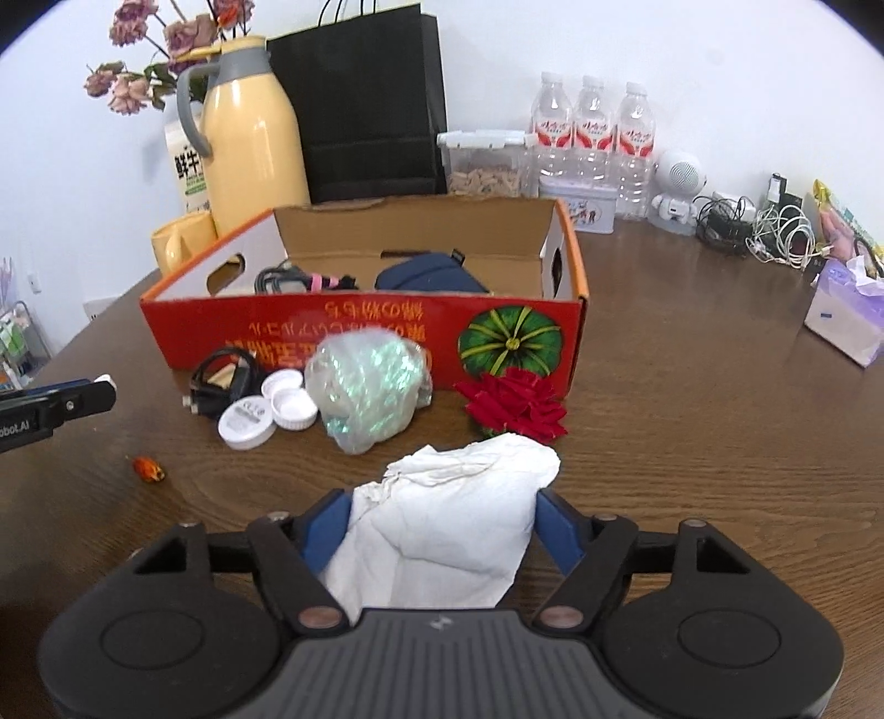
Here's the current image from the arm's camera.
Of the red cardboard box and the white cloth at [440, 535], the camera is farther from the red cardboard box.
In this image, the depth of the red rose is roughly 203 millimetres.
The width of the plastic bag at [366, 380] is 63 millimetres.
